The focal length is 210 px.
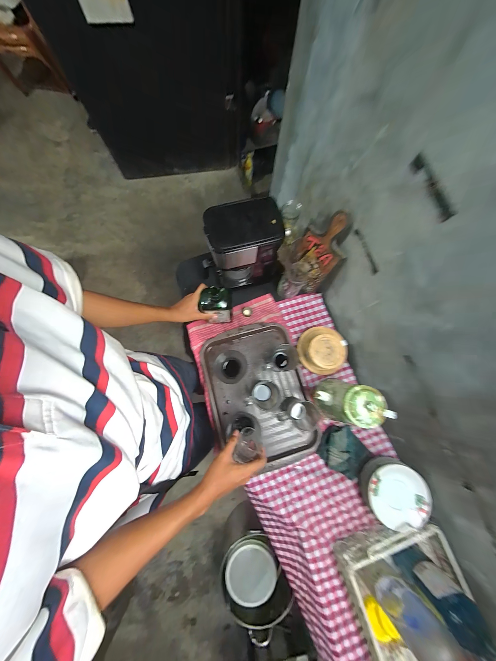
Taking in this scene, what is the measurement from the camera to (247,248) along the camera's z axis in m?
0.529

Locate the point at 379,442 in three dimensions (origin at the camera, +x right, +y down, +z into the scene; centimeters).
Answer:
(40.2, 34.1, 64.6)

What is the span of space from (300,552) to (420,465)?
1.345 feet

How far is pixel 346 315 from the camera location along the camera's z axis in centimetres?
69.0

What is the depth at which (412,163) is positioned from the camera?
0.366m

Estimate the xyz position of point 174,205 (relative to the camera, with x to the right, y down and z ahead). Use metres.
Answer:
(-0.581, -0.993, 1.679)

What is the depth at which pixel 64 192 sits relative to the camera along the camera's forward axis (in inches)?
63.24

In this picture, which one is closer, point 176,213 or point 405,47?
point 405,47

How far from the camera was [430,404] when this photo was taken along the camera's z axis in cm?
47.0

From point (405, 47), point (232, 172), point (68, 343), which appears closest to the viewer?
point (68, 343)

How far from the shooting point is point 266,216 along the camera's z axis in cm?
54.0

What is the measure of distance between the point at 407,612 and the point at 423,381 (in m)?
0.447

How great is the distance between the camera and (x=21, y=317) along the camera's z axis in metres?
0.229

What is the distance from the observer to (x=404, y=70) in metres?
0.354

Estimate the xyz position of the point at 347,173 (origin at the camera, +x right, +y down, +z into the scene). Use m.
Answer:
(0.244, -0.385, 0.517)

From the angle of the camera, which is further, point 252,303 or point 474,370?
point 252,303

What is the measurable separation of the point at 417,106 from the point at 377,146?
78mm

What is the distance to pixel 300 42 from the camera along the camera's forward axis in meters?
0.606

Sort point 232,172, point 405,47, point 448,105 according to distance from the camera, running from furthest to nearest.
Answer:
point 232,172 > point 405,47 > point 448,105

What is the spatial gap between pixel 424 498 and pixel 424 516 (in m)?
0.039

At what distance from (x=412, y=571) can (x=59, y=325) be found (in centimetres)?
89.4

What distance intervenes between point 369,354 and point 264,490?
19.66 inches

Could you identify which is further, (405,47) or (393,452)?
(393,452)
